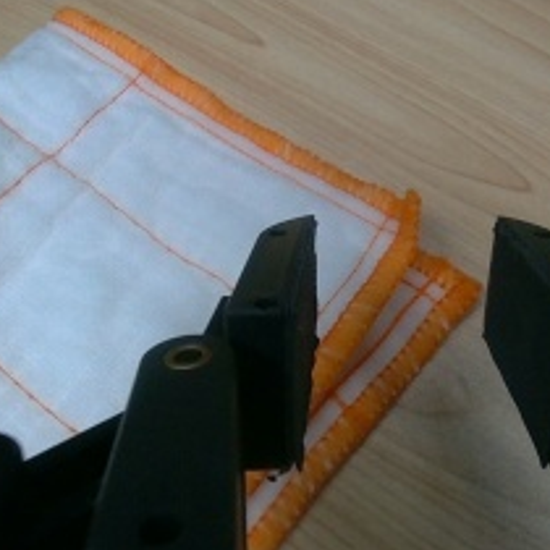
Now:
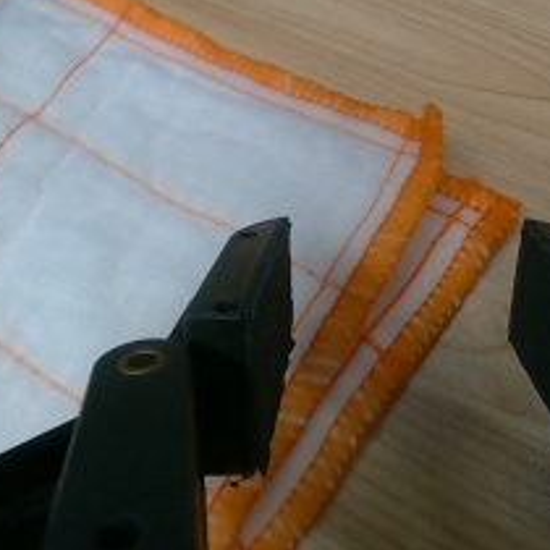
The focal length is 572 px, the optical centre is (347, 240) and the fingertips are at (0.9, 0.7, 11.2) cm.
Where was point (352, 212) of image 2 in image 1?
[332, 280]
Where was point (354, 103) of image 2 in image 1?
[345, 176]
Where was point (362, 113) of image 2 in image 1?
[351, 188]
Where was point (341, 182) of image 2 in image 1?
[326, 250]
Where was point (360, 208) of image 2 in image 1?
[339, 276]
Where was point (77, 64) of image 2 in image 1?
[96, 111]
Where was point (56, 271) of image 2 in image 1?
[59, 304]
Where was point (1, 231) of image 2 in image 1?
[11, 262]
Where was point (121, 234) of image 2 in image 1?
[122, 276]
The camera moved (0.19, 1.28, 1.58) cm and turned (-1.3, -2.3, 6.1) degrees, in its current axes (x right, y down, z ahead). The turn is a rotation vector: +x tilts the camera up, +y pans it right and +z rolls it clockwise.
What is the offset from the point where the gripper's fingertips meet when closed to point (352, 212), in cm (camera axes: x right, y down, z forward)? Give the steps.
In image 1: (332, 280)
Lens distortion: small
Corrected for the turn = (332, 280) rotated by (1.3, 2.3, -6.1) degrees = (359, 267)
Parallax in y = 267 - 212 = 55 px
Pixels from centre = 267 - 240 = 27 px
Depth = (focal length * move down - pixels from centre * move ahead) / parallax = (572 * 1.28 - 27 * 1.58) / 55 = (732.16 - 42.66) / 55 = 689.5 / 55 = 12.5 cm
Right of the camera = (x - centre x) * depth / focal length = (352 - 347) * 12.5 / 572 = 0.1 cm
Down from the camera = (y - centre y) * depth / focal length = (212 - 240) * 12.5 / 572 = -0.6 cm
From the fingertips = (right, down, depth) - fingertips = (0.1, -0.6, 12.5) - (0.9, 0.7, 11.2) = (-0.8, -1.3, 1.3) cm
Would the fingertips close on that exact spot? no
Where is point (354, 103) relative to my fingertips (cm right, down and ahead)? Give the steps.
In image 1: (345, 176)
Lens distortion: small
Corrected for the turn = (345, 176) rotated by (1.3, 2.3, -6.1) degrees = (360, 162)
Parallax in y = 162 - 103 = 59 px
Pixels from centre = 162 - 240 = -78 px
Depth = (focal length * move down - pixels from centre * move ahead) / parallax = (572 * 1.28 - (-78) * 1.58) / 59 = (732.16 - (-123.24)) / 59 = 855.4 / 59 = 14.5 cm
Right of the camera = (x - centre x) * depth / focal length = (354 - 347) * 14.5 / 572 = 0.2 cm
Down from the camera = (y - centre y) * depth / focal length = (103 - 240) * 14.5 / 572 = -3.5 cm
From the fingertips = (right, down, depth) - fingertips = (0.2, -3.5, 14.5) - (0.9, 0.7, 11.2) = (-0.7, -4.2, 3.3) cm
Would the fingertips close on that exact spot? no
